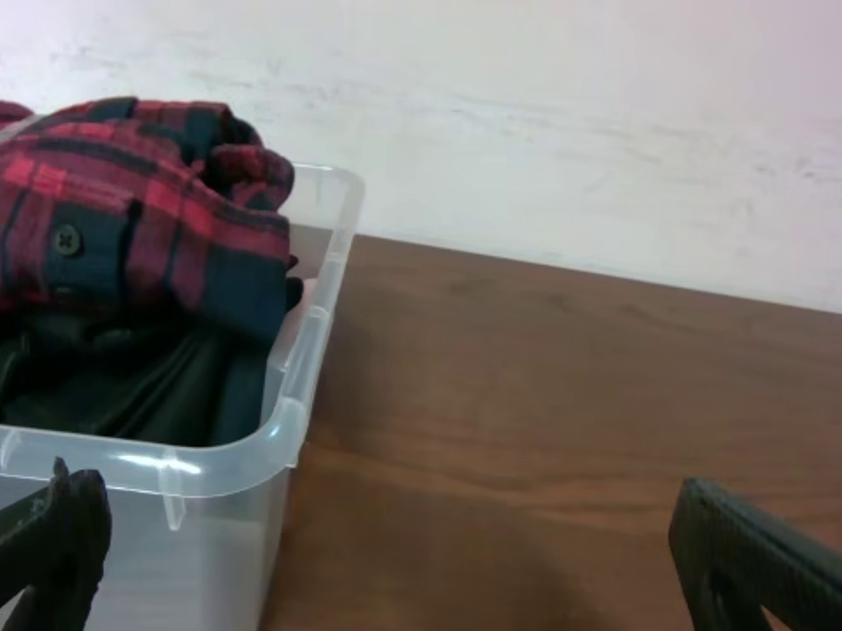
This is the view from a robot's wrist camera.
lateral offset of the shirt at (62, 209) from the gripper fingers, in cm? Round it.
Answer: Around 11 centimetres left.
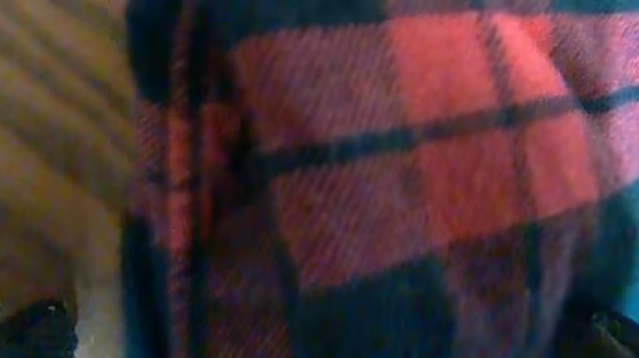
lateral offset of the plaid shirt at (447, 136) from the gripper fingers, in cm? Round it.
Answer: Around 2 centimetres right.
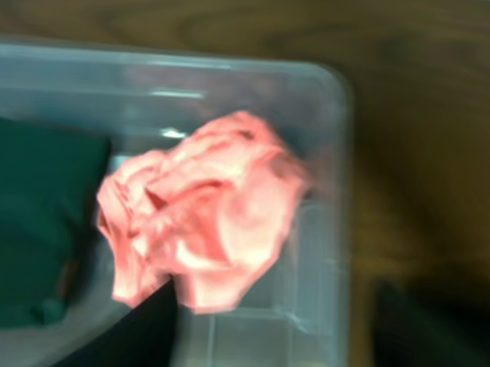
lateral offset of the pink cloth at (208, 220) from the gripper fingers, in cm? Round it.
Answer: Around 5 centimetres left.
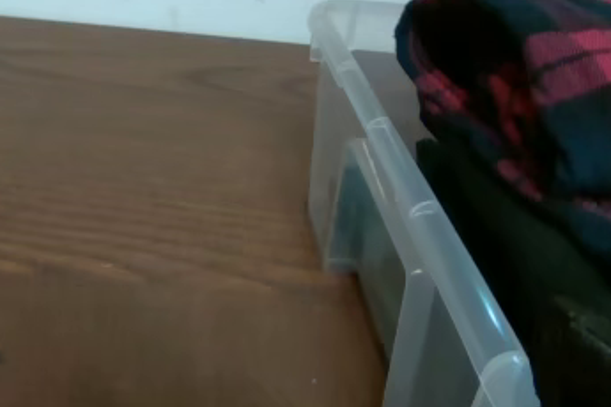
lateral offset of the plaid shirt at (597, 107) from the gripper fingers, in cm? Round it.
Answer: Around 12 centimetres right.
